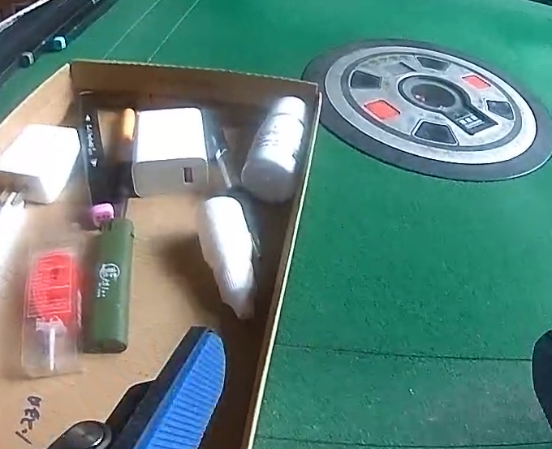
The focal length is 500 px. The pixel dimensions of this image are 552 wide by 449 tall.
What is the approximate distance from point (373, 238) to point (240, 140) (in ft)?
0.378

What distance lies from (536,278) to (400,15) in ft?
1.293

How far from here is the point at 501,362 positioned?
0.742 ft

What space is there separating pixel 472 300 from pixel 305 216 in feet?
0.356

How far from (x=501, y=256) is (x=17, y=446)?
11.01 inches

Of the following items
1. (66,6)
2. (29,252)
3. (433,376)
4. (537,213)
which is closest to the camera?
(433,376)

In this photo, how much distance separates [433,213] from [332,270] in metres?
0.082

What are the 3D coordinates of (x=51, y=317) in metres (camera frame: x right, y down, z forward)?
(-0.108, 0.044, 0.218)

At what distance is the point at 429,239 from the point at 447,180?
62mm

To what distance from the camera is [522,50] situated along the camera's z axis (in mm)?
507

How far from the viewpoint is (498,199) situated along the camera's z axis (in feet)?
1.030

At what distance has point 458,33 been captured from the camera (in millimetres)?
518

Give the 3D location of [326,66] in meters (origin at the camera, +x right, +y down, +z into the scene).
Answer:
(0.042, -0.140, 0.429)

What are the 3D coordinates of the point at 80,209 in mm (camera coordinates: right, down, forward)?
(-119, -8, 287)

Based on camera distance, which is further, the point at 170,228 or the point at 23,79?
the point at 23,79

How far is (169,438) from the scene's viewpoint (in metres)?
0.089

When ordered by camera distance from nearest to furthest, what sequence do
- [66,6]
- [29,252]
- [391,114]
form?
[29,252], [391,114], [66,6]

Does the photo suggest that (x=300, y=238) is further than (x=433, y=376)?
Yes

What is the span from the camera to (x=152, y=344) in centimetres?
22.7

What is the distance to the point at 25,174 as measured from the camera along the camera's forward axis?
27.8 centimetres

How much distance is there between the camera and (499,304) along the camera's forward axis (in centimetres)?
25.2

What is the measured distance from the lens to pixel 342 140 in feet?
1.155

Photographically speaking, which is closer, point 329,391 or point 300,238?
point 329,391
